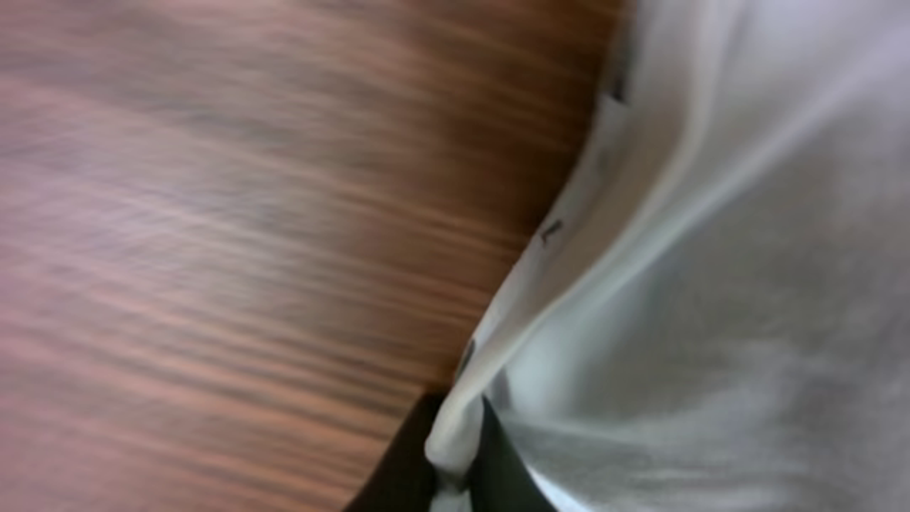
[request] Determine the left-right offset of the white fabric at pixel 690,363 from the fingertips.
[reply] right by 1.8 inches
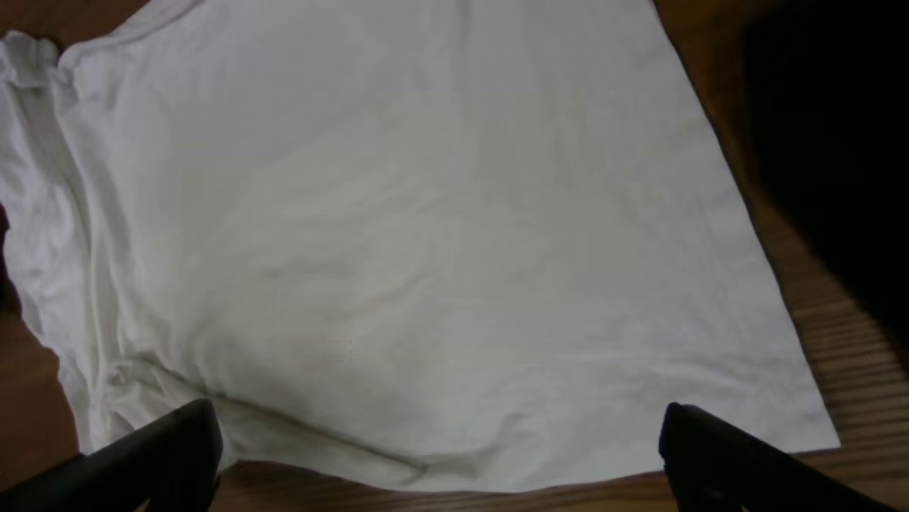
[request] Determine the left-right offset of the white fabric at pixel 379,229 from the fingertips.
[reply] left by 2.1 inches
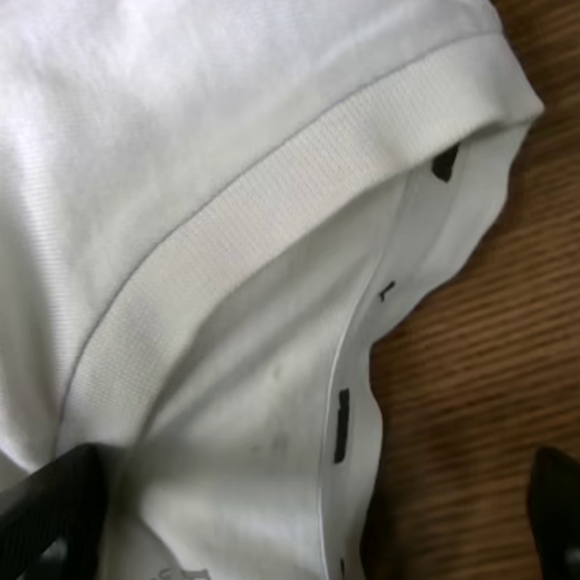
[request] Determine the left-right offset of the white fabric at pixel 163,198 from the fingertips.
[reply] left by 1.0 inches
